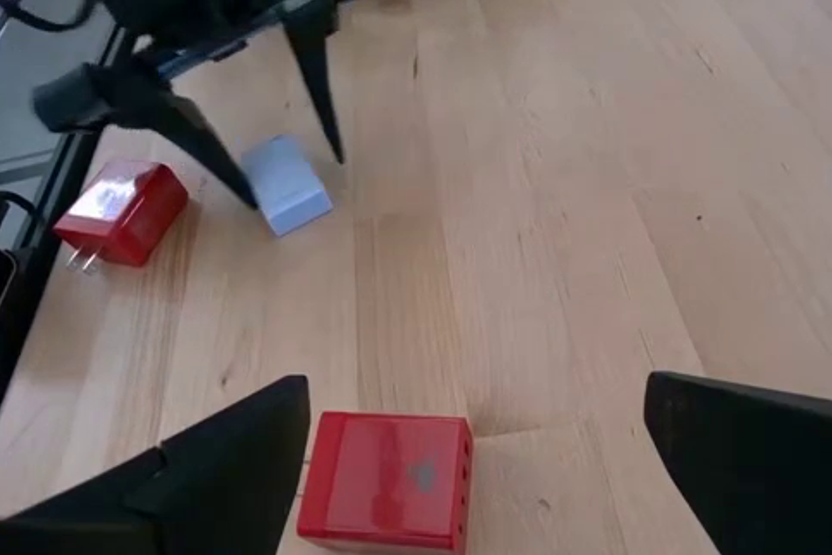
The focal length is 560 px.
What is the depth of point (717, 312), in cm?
23.2
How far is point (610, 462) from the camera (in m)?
0.21
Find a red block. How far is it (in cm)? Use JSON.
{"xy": [384, 483], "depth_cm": 19.2}
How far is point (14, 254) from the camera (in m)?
0.32
